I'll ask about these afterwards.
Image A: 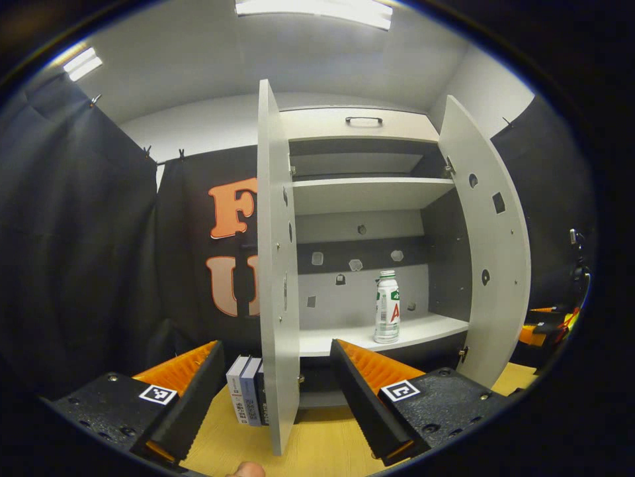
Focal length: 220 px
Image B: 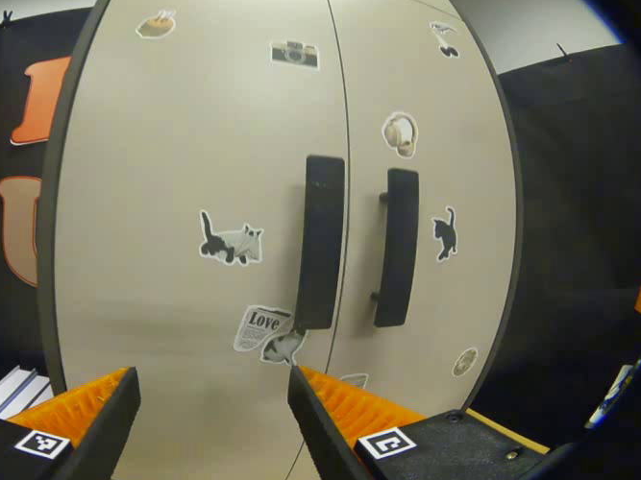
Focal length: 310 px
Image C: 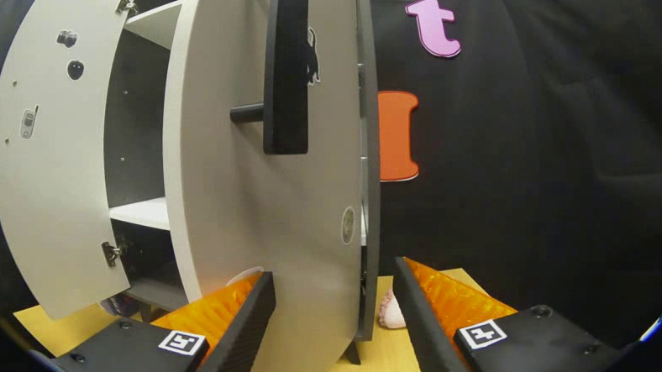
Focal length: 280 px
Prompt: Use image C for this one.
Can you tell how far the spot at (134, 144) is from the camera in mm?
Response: The spot at (134, 144) sits about 462 millimetres away.

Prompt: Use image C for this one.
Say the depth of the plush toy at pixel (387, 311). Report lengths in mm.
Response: About 559 millimetres.

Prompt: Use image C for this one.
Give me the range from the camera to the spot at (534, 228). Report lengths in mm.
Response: The depth is 757 millimetres.

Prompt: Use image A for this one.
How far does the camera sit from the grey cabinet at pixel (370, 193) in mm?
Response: 593 millimetres from the camera.

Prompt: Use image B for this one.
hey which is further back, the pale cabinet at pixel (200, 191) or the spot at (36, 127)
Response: The spot at (36, 127) is further away.

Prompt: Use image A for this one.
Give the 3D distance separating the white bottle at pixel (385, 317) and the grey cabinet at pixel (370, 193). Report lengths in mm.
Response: Close to 380 millimetres.

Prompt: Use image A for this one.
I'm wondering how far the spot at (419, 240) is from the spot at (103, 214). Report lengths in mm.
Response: Somewhere around 1188 millimetres.

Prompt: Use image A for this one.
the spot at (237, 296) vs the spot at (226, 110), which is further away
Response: The spot at (226, 110) is the farther one.

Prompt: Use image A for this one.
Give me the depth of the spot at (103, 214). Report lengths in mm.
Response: I'd estimate 457 millimetres.

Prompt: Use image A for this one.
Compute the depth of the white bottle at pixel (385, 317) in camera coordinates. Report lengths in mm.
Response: I'd say 451 millimetres.

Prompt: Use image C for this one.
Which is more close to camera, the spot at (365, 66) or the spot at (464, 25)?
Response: The spot at (365, 66) is in front.

